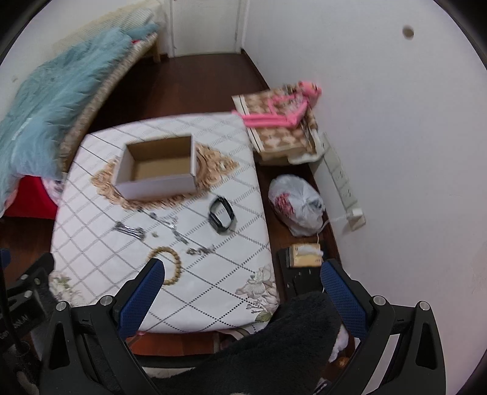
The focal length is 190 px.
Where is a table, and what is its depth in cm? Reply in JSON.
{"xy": [231, 188], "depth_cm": 41.8}
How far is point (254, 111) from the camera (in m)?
0.874
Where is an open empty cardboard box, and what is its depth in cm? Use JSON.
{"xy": [158, 170], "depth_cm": 41.7}
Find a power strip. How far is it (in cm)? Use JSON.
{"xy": [342, 182], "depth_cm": 68.0}
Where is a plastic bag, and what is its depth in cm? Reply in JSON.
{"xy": [297, 204], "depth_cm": 71.6}
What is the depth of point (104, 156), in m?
0.428
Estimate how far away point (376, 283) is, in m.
0.505
